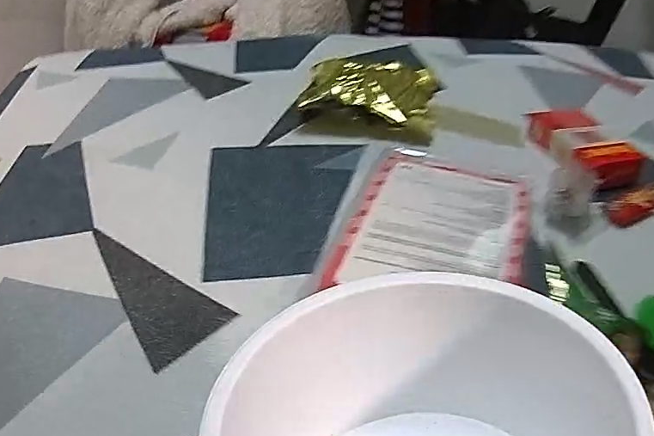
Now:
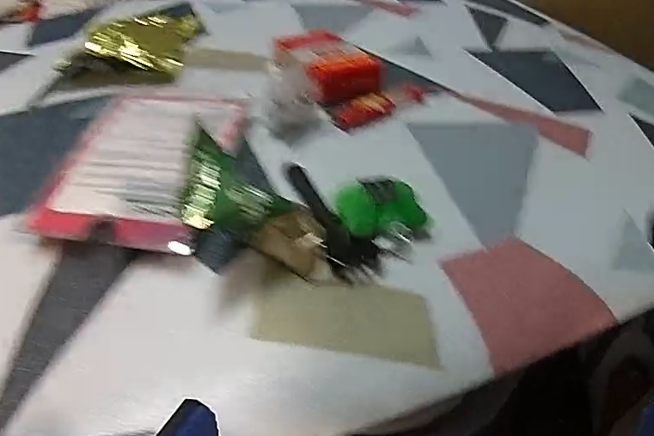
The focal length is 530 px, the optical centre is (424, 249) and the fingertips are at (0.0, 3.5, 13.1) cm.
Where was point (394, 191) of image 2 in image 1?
out of view
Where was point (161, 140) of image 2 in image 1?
[447, 218]
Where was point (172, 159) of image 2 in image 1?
[467, 244]
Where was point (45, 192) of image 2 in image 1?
[328, 262]
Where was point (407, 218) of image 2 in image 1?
out of view
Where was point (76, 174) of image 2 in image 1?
[362, 246]
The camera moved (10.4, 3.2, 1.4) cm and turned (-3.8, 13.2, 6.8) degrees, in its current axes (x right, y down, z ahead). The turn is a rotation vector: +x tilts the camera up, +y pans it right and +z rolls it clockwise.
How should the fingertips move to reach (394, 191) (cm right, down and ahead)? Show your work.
In image 1: out of view, so can't triangulate
Estimated depth ≈ 28.2 cm
Right of the camera = (x − centre x) × depth / focal length = (394 − 424) × 28.2 / 530 = -1.6 cm
Down from the camera = (y − centre y) × depth / focal length = (191 − 249) × 28.2 / 530 = -3.1 cm
From the fingertips = (right, down, depth) − fingertips = (-1.6, -3.1, 28.2) − (0.0, 3.5, 13.1) = (-1.6, -6.6, 15.1) cm
Is that point where the fingertips would close? no
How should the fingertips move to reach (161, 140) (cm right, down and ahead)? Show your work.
In image 1: (447, 218)
Lens distortion: too large to triangulate
Estimated depth ≈ 30.1 cm
Right of the camera ≈ -16.7 cm
Down from the camera ≈ -6.9 cm
From the fingertips = (right, down, depth) − fingertips = (-16.7, -6.9, 30.1) − (0.0, 3.5, 13.1) = (-16.7, -10.4, 17.0) cm
Is that point where the fingertips would close? no
